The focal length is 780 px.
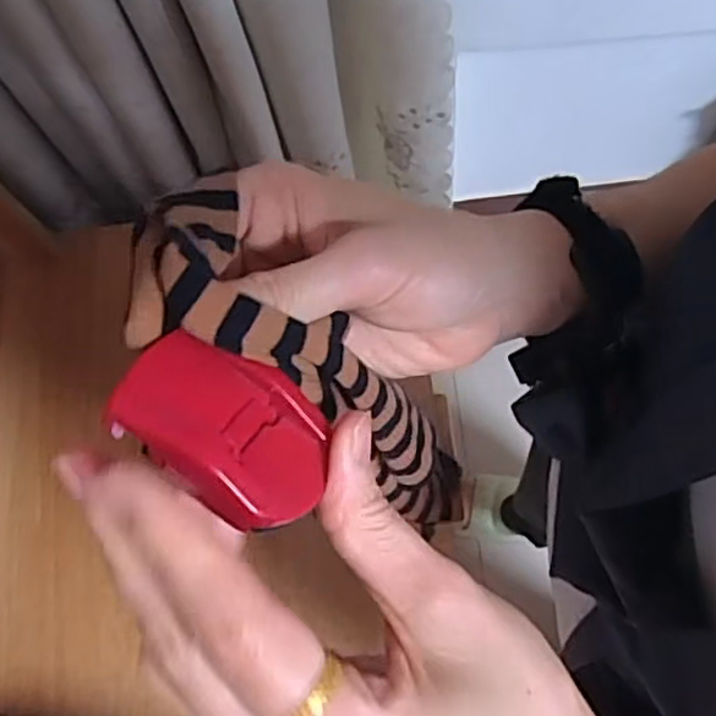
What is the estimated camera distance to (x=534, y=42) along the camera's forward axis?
87.8cm

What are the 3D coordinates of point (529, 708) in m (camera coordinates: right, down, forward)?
(0.047, 0.090, 0.205)

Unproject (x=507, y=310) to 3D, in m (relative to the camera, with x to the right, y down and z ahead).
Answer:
(0.055, -0.018, 0.267)

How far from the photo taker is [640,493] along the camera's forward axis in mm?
268

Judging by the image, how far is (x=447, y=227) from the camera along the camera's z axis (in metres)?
0.249

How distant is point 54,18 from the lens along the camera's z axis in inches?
21.93

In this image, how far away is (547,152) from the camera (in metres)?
1.281

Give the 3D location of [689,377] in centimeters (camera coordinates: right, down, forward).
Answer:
(11.7, 0.6, 25.6)

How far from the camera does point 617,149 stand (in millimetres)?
1274

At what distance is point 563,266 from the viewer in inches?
10.89

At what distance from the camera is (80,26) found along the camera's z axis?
0.568 meters

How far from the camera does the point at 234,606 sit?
6.81 inches
